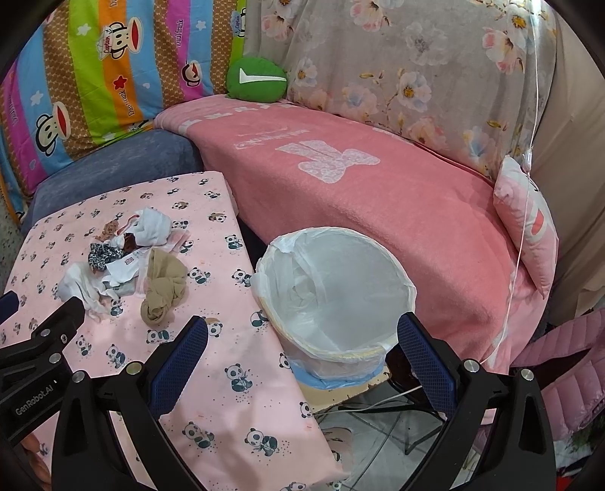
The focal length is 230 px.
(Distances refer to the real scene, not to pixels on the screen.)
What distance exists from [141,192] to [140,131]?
2.282 feet

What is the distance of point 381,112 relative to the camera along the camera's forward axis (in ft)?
2.814

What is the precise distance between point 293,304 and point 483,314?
15.54 inches

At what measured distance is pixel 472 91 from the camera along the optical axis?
1.755ft

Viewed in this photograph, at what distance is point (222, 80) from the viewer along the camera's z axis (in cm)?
96.9

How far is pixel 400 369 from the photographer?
20.75 inches

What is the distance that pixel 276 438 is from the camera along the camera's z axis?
191 millimetres

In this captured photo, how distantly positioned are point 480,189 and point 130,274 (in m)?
0.976

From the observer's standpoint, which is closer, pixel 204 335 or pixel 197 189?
pixel 204 335

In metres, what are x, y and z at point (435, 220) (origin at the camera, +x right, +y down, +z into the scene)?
(0.289, -0.074, 0.453)

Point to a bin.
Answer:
(333,340)

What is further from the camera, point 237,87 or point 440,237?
point 237,87

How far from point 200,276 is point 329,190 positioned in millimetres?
301

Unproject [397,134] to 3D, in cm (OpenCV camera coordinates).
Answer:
(41.6, -53.2, 88.3)

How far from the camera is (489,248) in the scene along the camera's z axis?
1.379ft

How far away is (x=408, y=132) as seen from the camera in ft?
2.751

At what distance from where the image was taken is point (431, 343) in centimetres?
8.0

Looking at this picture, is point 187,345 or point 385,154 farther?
point 385,154
